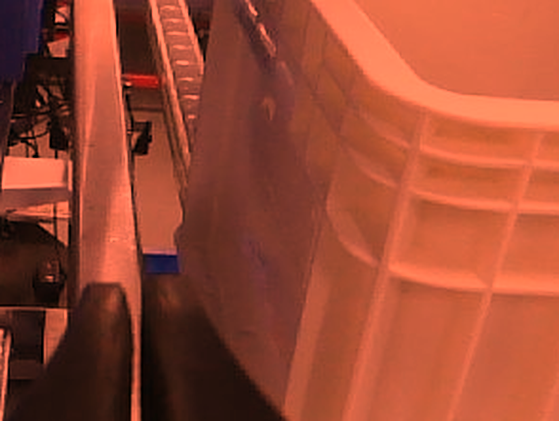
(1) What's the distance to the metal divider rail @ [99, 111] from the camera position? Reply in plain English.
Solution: Roughly 26.0 inches.
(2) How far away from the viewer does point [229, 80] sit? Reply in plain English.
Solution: Around 16.2 inches.
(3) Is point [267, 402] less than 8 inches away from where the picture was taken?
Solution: yes
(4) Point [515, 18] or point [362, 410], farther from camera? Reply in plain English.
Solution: That's point [515, 18].
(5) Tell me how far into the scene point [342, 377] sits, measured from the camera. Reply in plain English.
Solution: Around 11.2 inches.
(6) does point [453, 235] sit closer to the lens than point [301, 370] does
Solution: yes
